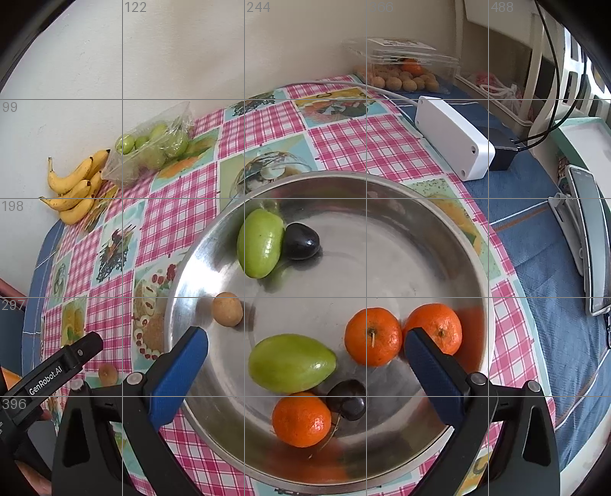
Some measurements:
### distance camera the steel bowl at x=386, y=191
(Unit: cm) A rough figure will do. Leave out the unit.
17

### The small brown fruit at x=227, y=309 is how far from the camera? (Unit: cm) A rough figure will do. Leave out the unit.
16

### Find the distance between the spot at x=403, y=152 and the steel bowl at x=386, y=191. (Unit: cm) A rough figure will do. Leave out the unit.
10

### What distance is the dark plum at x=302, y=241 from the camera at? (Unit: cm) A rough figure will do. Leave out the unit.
17

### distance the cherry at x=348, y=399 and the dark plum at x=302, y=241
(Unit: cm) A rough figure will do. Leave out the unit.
11

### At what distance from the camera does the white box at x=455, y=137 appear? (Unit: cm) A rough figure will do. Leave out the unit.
18

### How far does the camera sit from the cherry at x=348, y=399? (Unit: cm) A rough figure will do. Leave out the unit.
12

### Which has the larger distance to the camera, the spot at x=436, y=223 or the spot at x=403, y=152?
spot at x=403, y=152

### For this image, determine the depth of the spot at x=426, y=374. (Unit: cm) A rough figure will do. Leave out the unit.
8

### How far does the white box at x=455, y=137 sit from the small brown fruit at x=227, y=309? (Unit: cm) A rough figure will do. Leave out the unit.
27

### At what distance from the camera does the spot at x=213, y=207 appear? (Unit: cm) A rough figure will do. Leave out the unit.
24

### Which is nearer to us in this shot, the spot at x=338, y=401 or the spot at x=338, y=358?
spot at x=338, y=401

